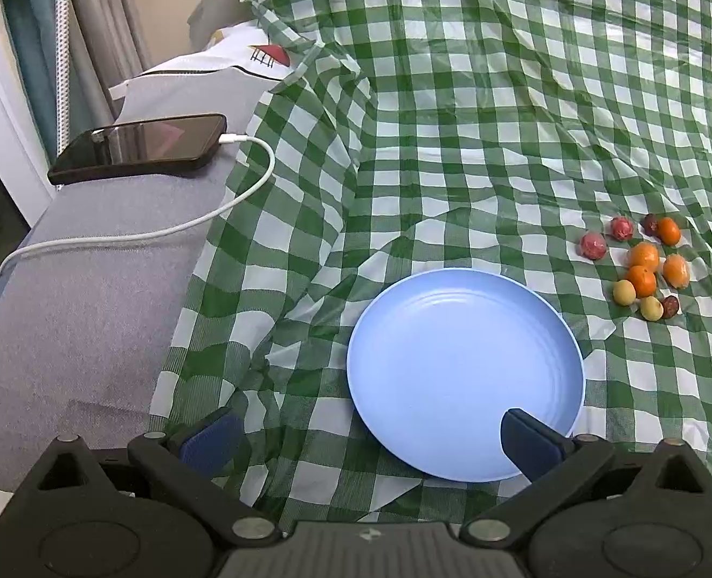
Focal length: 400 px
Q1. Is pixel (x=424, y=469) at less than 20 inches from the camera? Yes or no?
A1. yes

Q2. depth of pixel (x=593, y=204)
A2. 18.2 inches

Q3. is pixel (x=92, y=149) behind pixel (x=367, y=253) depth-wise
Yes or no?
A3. no

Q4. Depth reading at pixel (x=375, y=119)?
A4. 22.7 inches

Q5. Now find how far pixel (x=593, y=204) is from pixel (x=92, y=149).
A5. 22.7 inches

